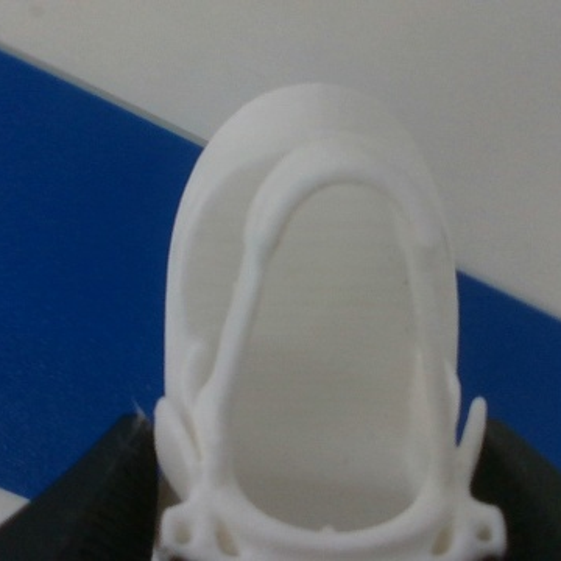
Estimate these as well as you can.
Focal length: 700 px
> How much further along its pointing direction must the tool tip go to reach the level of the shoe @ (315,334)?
17 mm.
